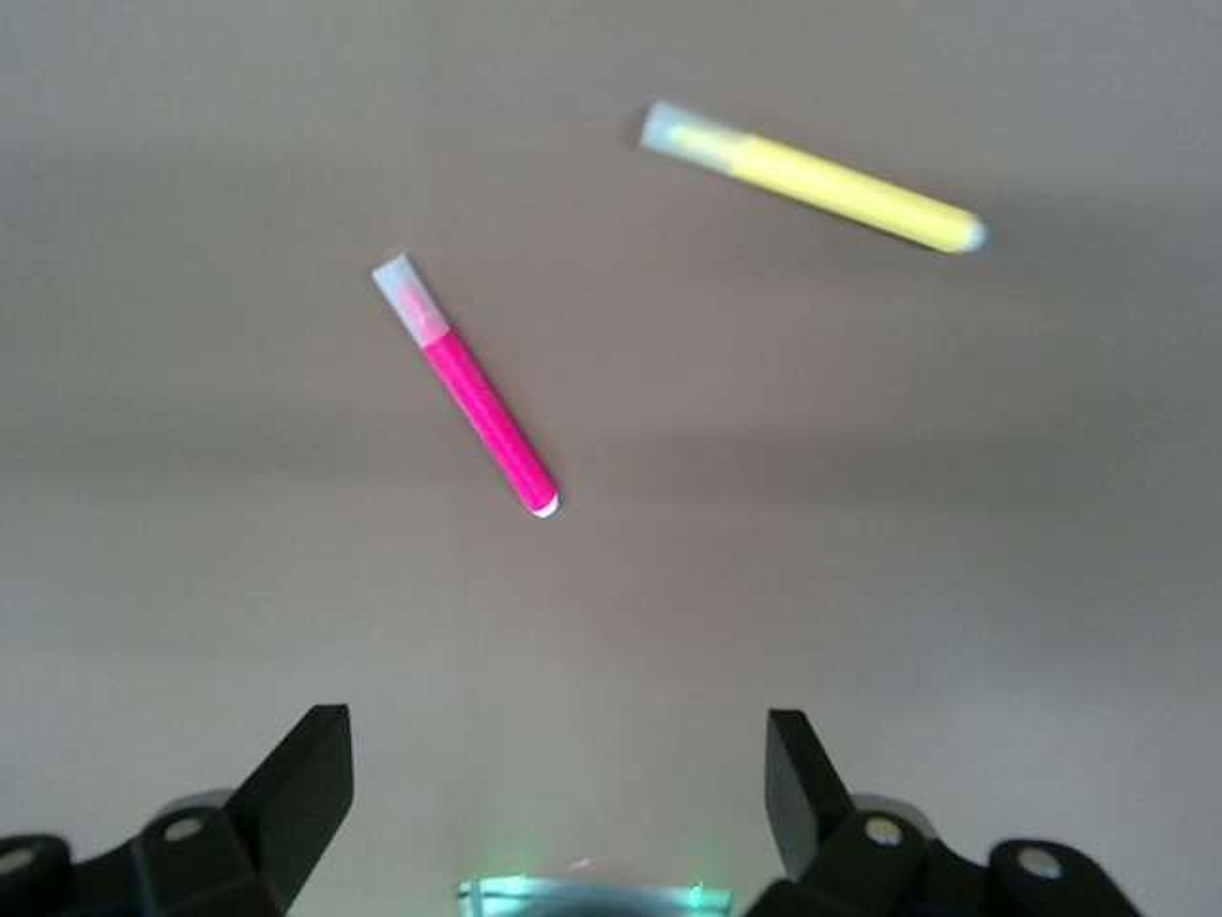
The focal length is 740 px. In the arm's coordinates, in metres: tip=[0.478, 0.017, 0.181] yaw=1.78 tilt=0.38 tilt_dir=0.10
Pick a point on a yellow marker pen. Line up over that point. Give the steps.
Yellow marker pen: at (766, 163)
Going straight down, the gripper lands at: (602, 400)
Offset right in the picture ≈ 0.063 m
Offset up in the picture ≈ 0.098 m
Picture right, in the arm's axes = (cos(yaw), sin(yaw)) = (cos(1.78), sin(1.78)) = (-0.208, 0.978)
Picture up, in the arm's axes = (-sin(yaw), cos(yaw)) = (-0.978, -0.208)
Move = offset right × picture right + offset up × picture up = 0.063 × (-0.208, 0.978) + 0.098 × (-0.978, -0.208) = (-0.109, 0.041) m
Target = tip + move = (0.478, 0.017) + (-0.109, 0.041) = (0.369, 0.058) m
Distance to move = √((-0.109)² + 0.041²) = 0.116 m
Lined up before the move (within 0.02 m)? 0.116 ≥ 0.02, so no
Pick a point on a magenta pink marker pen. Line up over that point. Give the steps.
Magenta pink marker pen: at (396, 277)
Going straight down, the gripper lands at: (602, 400)
Offset right in the picture ≈ -0.081 m
Offset up in the picture ≈ 0.056 m
Picture right, in the arm's axes = (cos(yaw), sin(yaw)) = (cos(1.78), sin(1.78)) = (-0.208, 0.978)
Picture up, in the arm's axes = (-sin(yaw), cos(yaw)) = (-0.978, -0.208)
Move = offset right × picture right + offset up × picture up = -0.081 × (-0.208, 0.978) + 0.056 × (-0.978, -0.208) = (-0.038, -0.091) m
Target = tip + move = (0.478, 0.017) + (-0.038, -0.091) = (0.440, -0.074) m
Distance to move = √((-0.038)² + (-0.091)²) = 0.099 m
Lined up before the move (within 0.02 m)? 0.099 ≥ 0.02, so no
